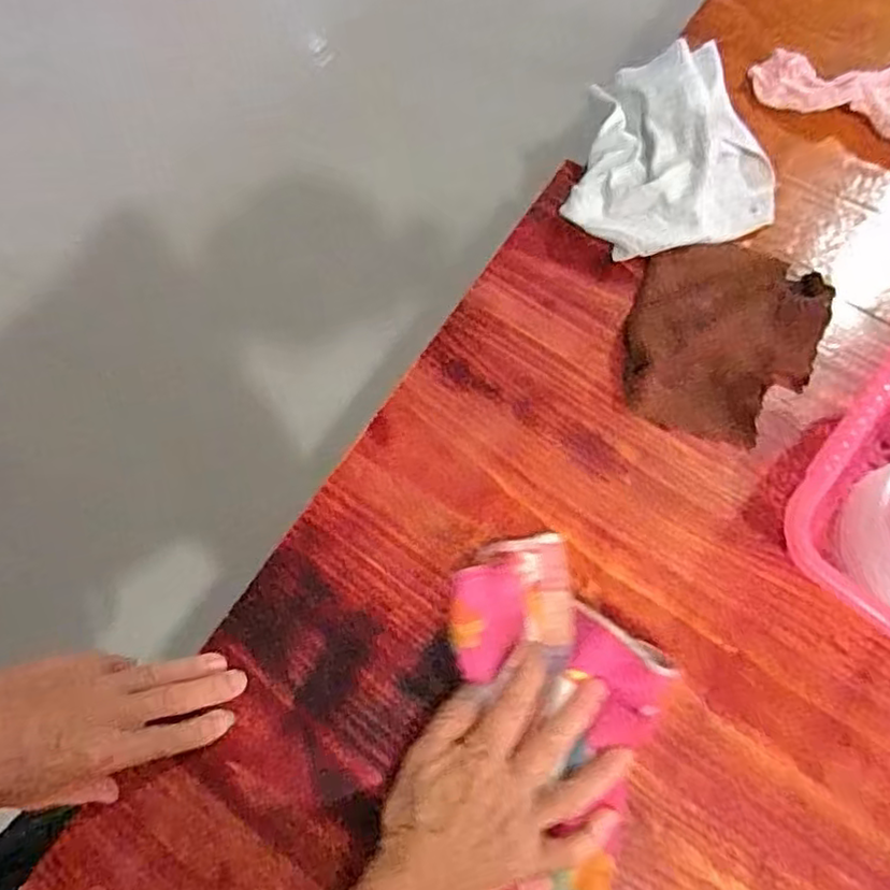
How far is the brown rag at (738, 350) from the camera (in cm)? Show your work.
Edges: (752, 249), (688, 433)
Actual size ≈ 13.8 cm
Size in the image = sqrt((752 - 688)^2 + (433 - 249)^2) = 195 px
Focal length ≈ 700 px
Distance = focal length * actual size / size in the image = 700 * 13.8 / 195 = 49.5 cm
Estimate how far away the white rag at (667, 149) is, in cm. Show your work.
Edges: (678, 39), (678, 247)
Actual size ≈ 16.1 cm
Size in the image = 247 - 39 = 208 px
Distance = focal length * actual size / size in the image = 700 * 16.1 / 208 = 54.2 cm
